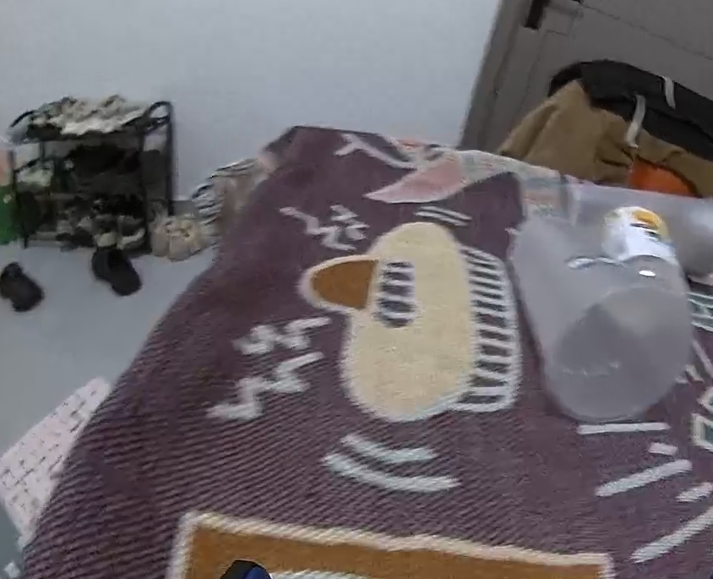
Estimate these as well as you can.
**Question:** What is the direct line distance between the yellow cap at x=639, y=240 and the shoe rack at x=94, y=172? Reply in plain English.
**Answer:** It comes to 5.9 ft.

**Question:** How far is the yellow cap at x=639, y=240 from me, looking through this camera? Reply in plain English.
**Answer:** 1.1 ft from the camera.

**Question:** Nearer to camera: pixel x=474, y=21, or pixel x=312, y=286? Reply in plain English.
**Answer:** Pixel x=312, y=286.

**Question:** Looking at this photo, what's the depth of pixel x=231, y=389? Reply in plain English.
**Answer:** I'd say 0.8 ft.

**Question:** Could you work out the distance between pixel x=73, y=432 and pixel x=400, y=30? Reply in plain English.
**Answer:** Best guess: 4.9 ft.

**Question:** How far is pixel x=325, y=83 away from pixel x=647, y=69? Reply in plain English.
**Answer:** 3.6 ft

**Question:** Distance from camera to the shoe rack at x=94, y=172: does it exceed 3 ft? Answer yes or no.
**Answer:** yes

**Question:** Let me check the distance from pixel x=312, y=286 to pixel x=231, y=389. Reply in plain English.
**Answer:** Somewhere around 0.4 ft.

